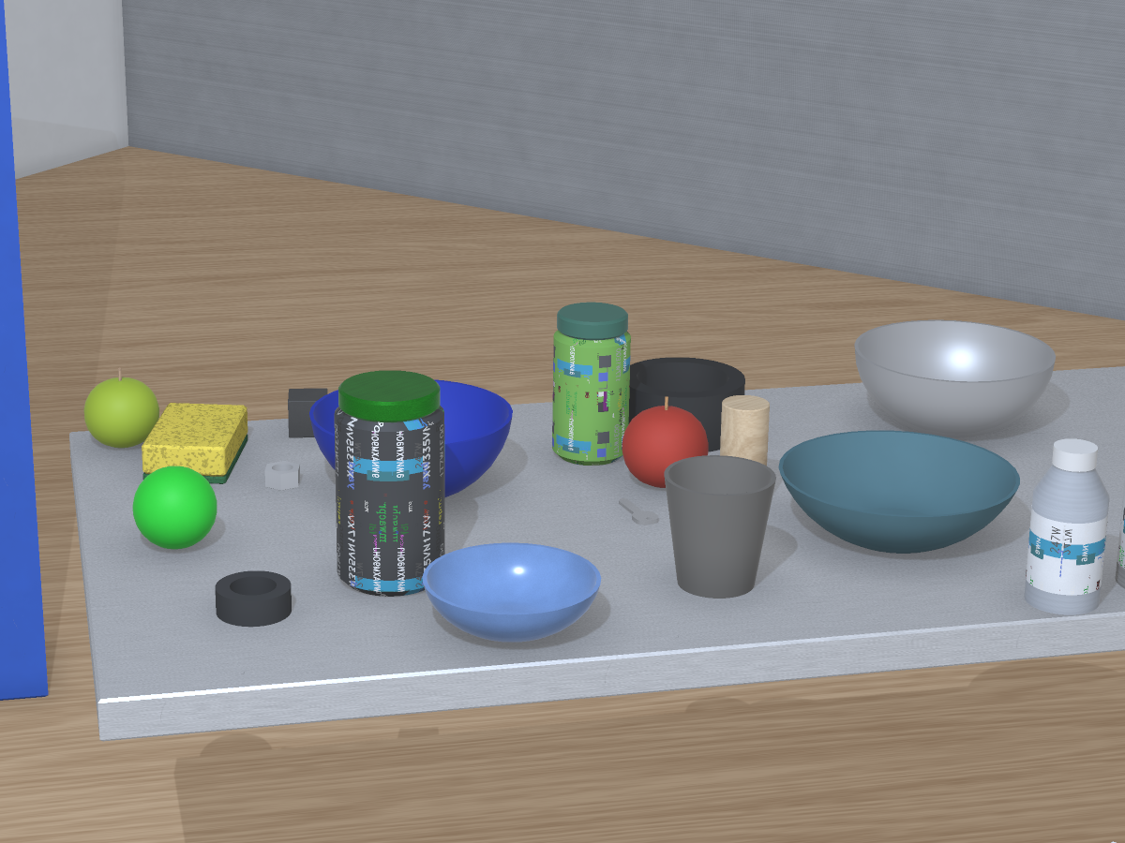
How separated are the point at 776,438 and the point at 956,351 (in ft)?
0.673

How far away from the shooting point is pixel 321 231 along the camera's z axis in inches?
199.85

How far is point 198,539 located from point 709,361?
19.63 inches

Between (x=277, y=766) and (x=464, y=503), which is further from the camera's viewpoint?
(x=277, y=766)

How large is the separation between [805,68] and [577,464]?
9.677 ft

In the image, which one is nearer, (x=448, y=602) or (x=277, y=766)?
(x=448, y=602)

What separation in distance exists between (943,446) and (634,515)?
248mm

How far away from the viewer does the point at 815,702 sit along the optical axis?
3061 mm

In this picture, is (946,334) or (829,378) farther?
(829,378)

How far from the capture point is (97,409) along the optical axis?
194.5 cm

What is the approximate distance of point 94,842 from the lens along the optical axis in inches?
106.74

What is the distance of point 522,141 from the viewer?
5.169 m

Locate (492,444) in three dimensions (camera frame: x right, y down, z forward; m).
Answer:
(-0.053, 0.017, 1.845)

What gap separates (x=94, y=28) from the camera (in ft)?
18.281

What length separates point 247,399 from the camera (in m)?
4.095

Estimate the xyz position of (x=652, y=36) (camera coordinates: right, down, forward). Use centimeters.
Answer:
(18.1, -77.9, 493.2)

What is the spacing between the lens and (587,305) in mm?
1948
